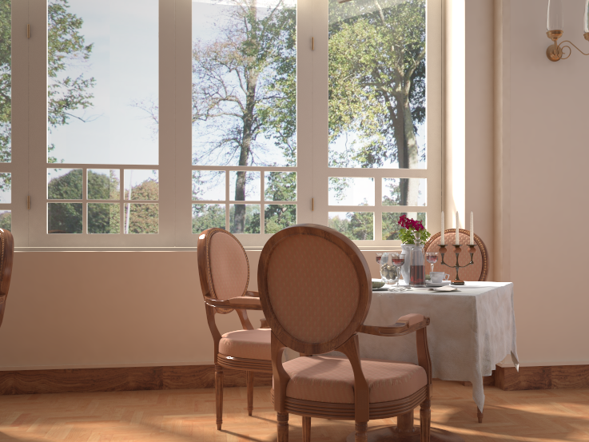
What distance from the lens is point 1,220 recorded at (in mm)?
4180

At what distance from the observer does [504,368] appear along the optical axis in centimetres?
400

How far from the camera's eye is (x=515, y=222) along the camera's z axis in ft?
13.2

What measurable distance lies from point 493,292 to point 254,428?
1278mm

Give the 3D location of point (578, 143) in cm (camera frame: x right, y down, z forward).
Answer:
(166, -45, 408)

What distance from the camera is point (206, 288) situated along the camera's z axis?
128 inches

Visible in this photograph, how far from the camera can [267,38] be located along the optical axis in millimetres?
4388

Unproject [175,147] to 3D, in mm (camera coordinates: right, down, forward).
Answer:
(-714, -441, 4298)

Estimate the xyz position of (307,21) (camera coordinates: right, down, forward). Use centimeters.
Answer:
(8, -123, 441)

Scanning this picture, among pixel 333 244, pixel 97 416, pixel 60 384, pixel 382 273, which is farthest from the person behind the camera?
pixel 60 384

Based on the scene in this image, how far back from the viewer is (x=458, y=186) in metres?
4.26

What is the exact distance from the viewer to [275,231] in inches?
172

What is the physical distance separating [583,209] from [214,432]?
8.05ft

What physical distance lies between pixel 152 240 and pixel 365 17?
192 cm

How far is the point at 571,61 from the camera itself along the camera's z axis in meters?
4.09

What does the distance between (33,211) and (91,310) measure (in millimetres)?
684

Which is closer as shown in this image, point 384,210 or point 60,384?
point 60,384

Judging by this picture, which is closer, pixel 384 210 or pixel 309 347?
pixel 309 347

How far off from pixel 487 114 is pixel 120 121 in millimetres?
2185

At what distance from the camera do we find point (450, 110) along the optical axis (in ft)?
14.5

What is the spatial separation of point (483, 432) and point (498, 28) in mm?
2325

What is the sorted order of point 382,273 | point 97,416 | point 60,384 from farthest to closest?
point 60,384
point 97,416
point 382,273
